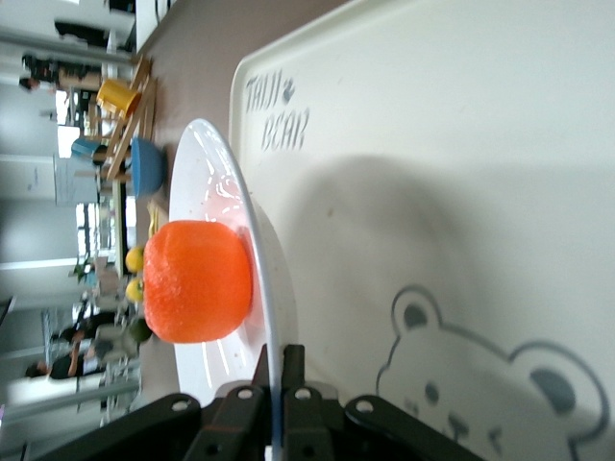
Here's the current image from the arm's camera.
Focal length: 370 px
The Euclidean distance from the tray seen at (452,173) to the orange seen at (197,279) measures 5.2 inches.
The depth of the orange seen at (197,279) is 7.2 inches.
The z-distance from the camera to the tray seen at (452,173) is 6.7 inches.
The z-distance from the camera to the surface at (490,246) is 6.1 inches.
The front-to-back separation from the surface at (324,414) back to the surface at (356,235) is 4.7 inches.
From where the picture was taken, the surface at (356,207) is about 8.9 inches away.
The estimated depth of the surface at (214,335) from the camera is 7.7 inches.
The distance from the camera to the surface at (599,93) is 4.8 inches.
